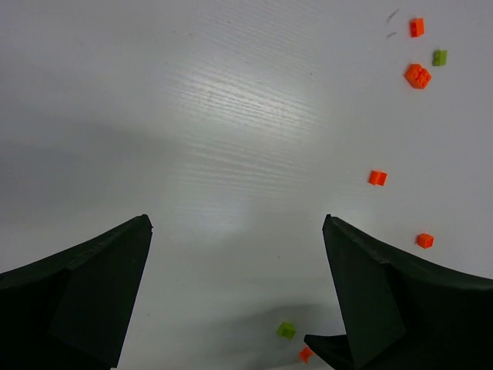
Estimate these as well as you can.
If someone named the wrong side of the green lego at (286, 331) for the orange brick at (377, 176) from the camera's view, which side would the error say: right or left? left
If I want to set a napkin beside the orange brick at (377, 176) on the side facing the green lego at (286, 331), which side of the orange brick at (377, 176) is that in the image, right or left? left
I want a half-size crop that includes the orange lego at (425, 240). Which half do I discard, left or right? left
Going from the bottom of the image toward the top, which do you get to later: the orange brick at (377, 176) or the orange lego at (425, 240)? the orange brick
